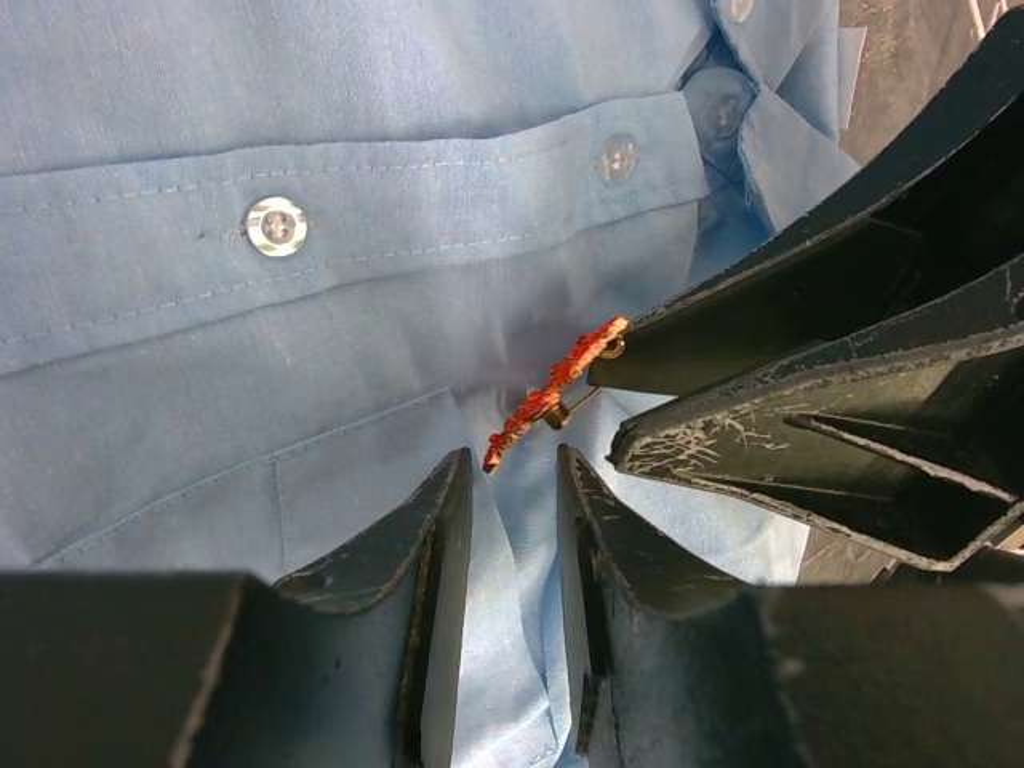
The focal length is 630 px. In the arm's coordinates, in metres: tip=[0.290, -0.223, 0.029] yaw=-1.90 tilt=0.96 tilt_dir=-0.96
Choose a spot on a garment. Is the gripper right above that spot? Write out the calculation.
Garment: pixel (514, 175)
Where the gripper would land: (493, 458)
Offset right in the picture ≈ 0.008 m
Offset up in the picture ≈ 0.068 m
Picture right, in the arm's axes = (cos(yaw), sin(yaw)) = (cos(-1.90), sin(-1.90)) = (-0.323, -0.946)
Picture up, in the arm's axes = (-sin(yaw), cos(yaw)) = (0.946, -0.323)
Move = offset right × picture right + offset up × picture up = 0.008 × (-0.323, -0.946) + 0.068 × (0.946, -0.323) = (0.062, -0.030) m
New position = tip + move = (0.290, -0.223) + (0.062, -0.030) = (0.352, -0.253) m
Distance to move = √(0.062² + (-0.030)²) = 0.069 m
Lined up (within 0.02 m)? 0.069 ≥ 0.02, so no
